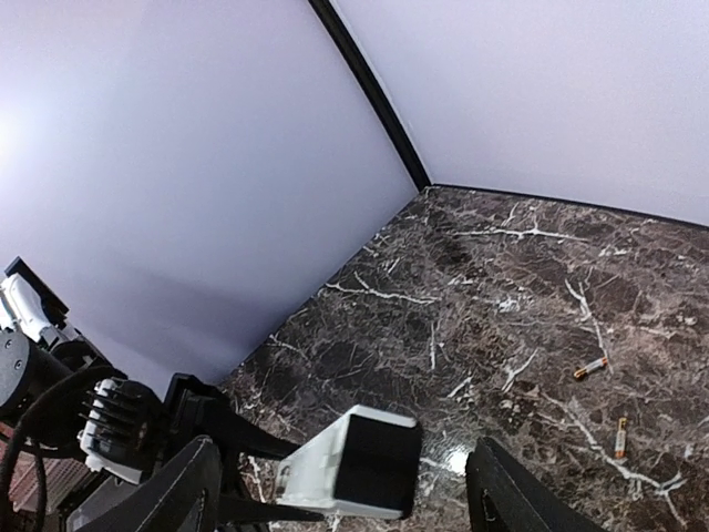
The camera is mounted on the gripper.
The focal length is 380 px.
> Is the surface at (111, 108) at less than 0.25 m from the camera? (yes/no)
No.
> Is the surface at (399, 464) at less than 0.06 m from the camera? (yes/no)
No.
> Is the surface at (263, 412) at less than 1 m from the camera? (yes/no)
Yes.
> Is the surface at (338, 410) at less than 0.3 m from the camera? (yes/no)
No.
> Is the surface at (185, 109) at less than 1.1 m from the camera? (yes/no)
Yes.
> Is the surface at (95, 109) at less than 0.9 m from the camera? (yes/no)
Yes.
